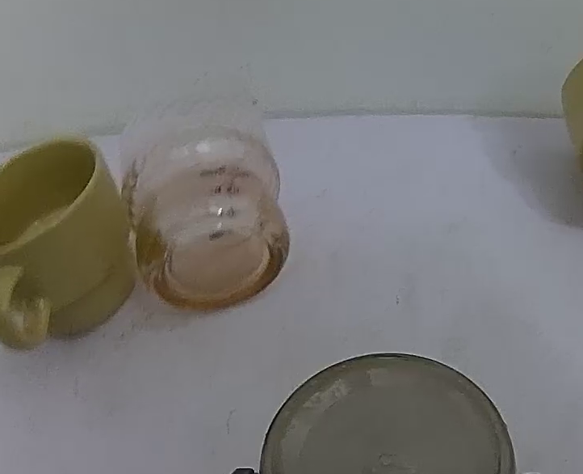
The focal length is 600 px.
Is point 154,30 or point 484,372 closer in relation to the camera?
point 484,372

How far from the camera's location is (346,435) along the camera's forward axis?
0.452ft

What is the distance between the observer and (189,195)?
0.809 ft

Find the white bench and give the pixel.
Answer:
(490, 293)

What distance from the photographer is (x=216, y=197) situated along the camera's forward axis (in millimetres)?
247

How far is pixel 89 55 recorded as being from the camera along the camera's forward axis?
1.267 ft

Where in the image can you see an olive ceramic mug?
(43,235)

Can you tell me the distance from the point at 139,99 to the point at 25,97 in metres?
0.08

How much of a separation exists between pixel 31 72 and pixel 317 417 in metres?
0.35

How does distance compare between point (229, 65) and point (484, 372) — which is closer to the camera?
point (484, 372)

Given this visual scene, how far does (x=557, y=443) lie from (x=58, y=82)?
1.219 ft

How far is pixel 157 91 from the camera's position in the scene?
409 mm

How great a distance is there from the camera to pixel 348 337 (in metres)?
0.27

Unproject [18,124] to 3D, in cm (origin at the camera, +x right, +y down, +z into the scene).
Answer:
(-19.6, -8.6, 41.0)

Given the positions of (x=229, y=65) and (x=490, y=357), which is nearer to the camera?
(x=490, y=357)

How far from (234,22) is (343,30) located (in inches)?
2.66

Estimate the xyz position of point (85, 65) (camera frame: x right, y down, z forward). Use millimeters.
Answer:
(-140, -118, 390)

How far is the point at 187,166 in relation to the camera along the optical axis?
24.9 cm

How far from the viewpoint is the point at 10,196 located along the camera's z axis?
0.929 ft
